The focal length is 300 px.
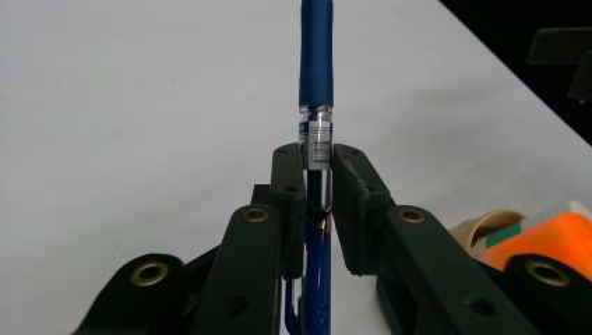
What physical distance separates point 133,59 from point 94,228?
14.4cm

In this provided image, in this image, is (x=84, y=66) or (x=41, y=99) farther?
(x=84, y=66)

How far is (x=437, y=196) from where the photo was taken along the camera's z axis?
0.897 feet

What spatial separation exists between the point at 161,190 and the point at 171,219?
2.2cm

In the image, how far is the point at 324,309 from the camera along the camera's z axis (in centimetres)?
9.1

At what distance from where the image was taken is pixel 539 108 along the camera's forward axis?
42.4 centimetres

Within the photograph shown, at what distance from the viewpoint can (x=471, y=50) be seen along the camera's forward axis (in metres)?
0.45

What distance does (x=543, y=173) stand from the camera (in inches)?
13.60

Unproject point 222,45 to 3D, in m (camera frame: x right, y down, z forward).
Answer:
(-0.069, -0.116, 0.286)

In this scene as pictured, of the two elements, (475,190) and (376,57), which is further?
(376,57)

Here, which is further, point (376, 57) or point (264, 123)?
point (376, 57)

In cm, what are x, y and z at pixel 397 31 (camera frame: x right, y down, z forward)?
(13.7, -18.4, 40.7)

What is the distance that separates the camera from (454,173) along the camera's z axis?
0.30 metres

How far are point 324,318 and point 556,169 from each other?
0.41 metres

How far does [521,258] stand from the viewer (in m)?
0.06

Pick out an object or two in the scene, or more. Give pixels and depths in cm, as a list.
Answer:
- blue pen (316,77): 9.0 cm

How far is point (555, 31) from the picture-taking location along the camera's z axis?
0.21 metres
